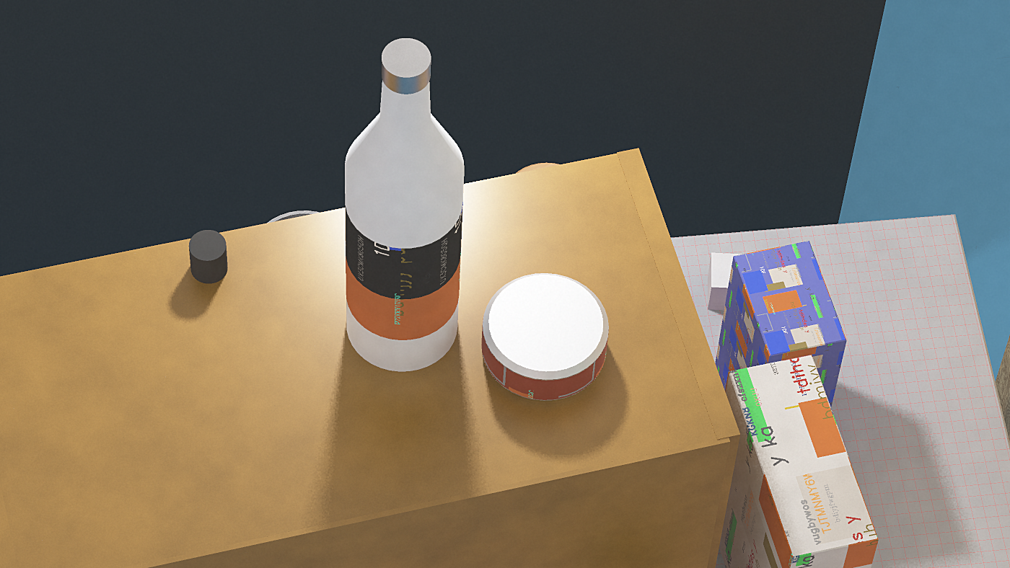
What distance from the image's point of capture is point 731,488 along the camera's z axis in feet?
7.946

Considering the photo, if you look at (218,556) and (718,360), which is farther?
(718,360)

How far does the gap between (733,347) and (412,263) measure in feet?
1.591

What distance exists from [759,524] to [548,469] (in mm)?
256

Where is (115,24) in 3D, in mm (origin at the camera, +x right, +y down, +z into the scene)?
(-338, -225, 2817)

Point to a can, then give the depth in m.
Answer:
[545, 336], 2.173 m

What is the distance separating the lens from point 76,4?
278.7cm

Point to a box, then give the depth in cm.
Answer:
[791,476], 231.1 cm

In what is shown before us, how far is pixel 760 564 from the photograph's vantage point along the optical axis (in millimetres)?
2375

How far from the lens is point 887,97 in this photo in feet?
11.781

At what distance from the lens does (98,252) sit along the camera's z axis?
310.6 cm

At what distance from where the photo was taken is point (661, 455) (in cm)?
216.7

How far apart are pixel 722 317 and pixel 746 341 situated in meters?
0.160

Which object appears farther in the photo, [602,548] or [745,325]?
[745,325]

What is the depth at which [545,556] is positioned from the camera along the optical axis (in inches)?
88.27

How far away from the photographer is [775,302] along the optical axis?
2425 millimetres

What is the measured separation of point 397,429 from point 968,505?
22.37 inches

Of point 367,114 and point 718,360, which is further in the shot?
point 367,114

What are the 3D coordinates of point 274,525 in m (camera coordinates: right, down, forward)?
(-0.151, 0.159, 2.127)
